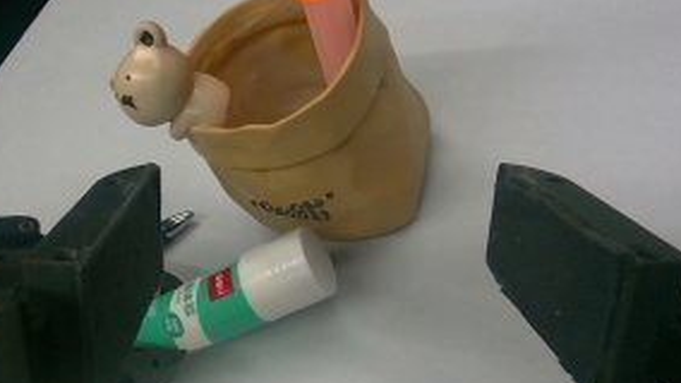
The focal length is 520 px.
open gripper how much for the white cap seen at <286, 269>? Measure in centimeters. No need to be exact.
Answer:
3 cm
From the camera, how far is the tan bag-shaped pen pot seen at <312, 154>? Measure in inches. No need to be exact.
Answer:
6 in
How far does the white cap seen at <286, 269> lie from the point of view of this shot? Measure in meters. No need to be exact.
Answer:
0.18 m
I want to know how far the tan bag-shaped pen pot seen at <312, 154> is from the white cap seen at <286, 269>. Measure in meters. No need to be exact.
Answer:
0.05 m
